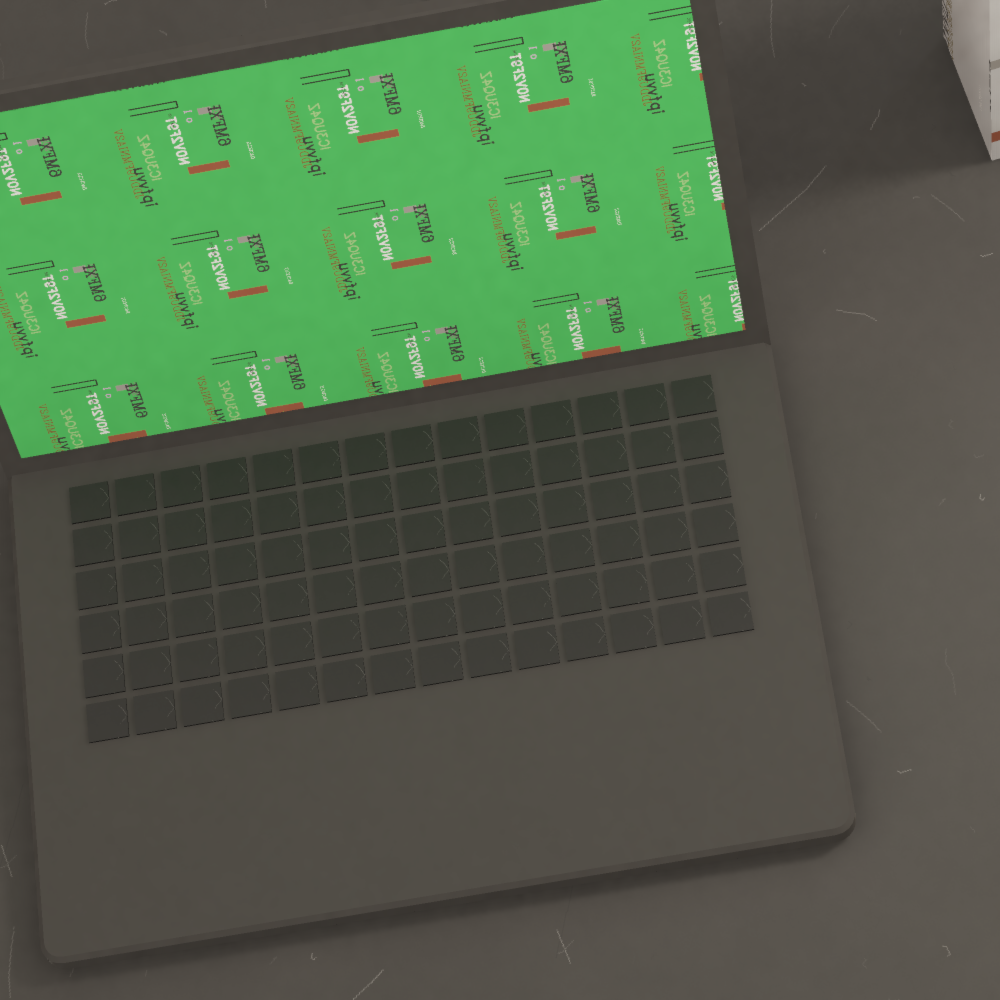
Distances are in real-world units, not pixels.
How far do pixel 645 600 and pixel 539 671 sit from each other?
50mm

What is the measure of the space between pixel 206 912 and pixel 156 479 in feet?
0.606

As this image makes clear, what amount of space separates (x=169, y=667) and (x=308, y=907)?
0.116 meters

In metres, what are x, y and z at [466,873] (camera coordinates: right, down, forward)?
(-0.013, 0.141, 1.277)

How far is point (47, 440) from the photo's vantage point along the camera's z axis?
4.463ft

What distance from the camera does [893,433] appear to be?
1340mm

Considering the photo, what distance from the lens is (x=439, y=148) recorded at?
1266 millimetres

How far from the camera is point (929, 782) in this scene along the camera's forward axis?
1.279 m

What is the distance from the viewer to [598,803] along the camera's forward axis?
1.281 meters

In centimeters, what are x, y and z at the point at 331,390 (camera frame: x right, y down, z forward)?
(-6.7, -4.4, 135.2)

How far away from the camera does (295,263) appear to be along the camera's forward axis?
1302 millimetres

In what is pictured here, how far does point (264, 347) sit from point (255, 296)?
2.7 cm

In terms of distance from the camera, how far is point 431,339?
133.6 centimetres

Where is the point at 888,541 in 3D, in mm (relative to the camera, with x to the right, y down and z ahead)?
(152, 16, 1321)

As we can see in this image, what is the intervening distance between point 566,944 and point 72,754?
0.209 m

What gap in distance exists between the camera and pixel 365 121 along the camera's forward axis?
1.254 metres

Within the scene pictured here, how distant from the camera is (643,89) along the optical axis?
49.33 inches

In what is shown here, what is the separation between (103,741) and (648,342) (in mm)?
267
